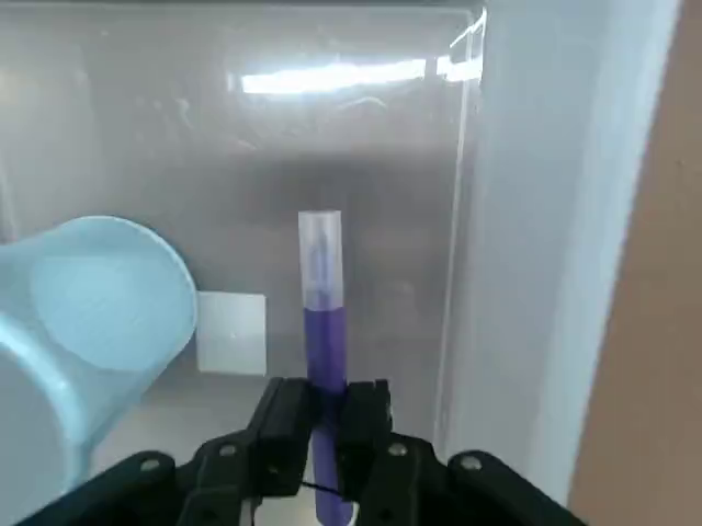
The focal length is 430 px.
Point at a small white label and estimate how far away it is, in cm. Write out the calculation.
Position in the image: (230, 336)
Edges: (196, 333), (264, 333)
Size in the image = 264 - 196 = 68 px
True size ≈ 3.5 cm
Distance from the camera = focal length * true size / size in the image = 430 * 3.5 / 68 = 22.1 cm
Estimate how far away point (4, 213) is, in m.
0.196
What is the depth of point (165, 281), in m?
0.185
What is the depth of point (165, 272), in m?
0.188
